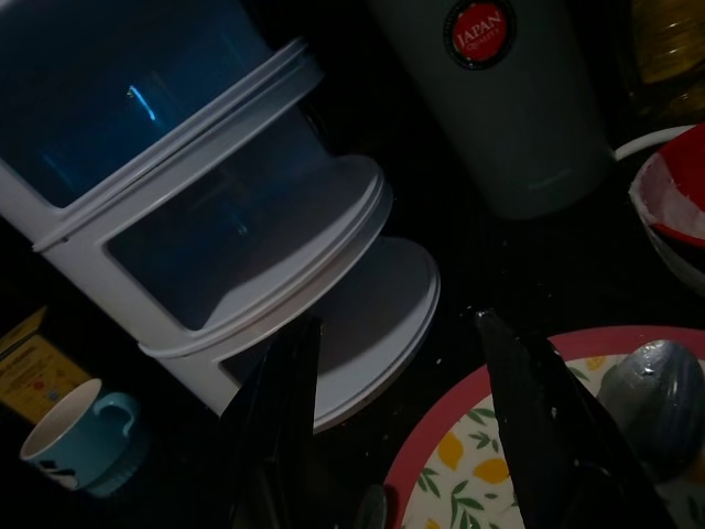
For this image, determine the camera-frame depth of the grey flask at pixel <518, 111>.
around 33.1 cm
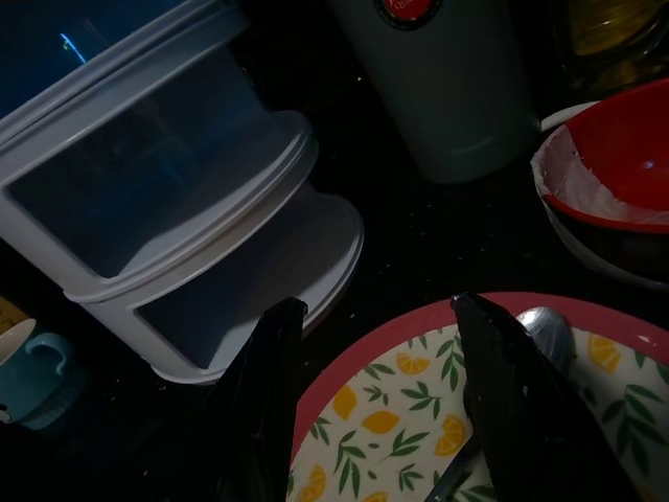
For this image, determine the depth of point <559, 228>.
around 20.7 cm
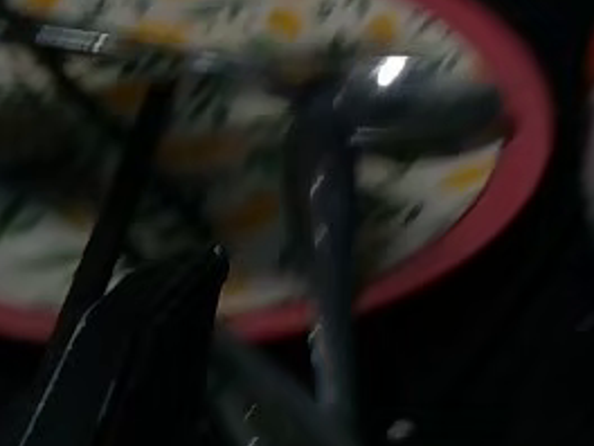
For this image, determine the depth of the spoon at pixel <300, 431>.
around 17.7 cm
